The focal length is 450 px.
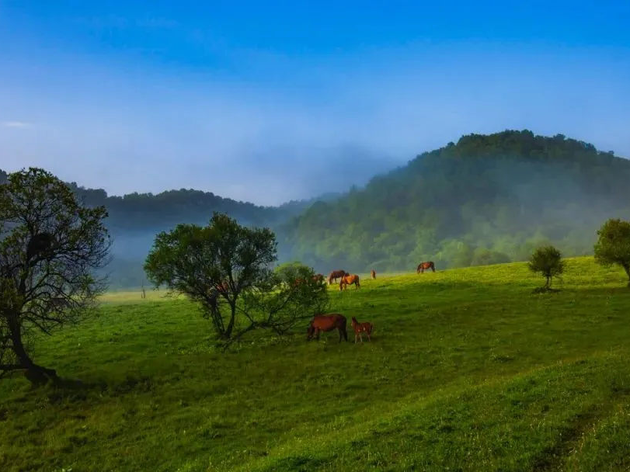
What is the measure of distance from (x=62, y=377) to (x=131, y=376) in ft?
13.5

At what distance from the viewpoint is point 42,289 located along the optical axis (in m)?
27.5

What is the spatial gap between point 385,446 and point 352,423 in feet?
14.8

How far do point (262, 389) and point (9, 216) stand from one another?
1751 centimetres

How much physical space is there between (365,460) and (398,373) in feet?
45.0

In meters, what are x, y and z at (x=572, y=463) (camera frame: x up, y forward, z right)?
(-5.63, 11.00, 6.35)

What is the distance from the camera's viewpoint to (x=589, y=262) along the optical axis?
6895 centimetres

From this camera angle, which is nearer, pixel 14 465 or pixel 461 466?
pixel 461 466

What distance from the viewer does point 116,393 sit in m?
26.0

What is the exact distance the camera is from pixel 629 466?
10369 mm

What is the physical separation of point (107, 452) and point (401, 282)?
50.4m

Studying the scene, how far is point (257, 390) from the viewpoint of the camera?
25.4m

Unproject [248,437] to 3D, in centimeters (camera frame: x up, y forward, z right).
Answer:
(-825, 1869, -268)

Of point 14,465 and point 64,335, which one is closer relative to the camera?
point 14,465

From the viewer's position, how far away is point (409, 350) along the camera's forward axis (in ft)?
100

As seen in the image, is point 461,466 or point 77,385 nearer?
point 461,466

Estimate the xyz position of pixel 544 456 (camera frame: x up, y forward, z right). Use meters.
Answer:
(-5.81, 11.73, 6.04)

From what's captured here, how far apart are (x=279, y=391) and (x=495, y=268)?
182 feet

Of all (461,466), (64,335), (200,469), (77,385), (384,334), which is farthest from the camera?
(64,335)

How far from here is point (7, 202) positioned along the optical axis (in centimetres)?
2636

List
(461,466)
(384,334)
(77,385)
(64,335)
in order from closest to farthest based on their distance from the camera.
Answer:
1. (461,466)
2. (77,385)
3. (384,334)
4. (64,335)

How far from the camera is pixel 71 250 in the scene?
92.6ft

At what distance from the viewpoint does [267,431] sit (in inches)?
762
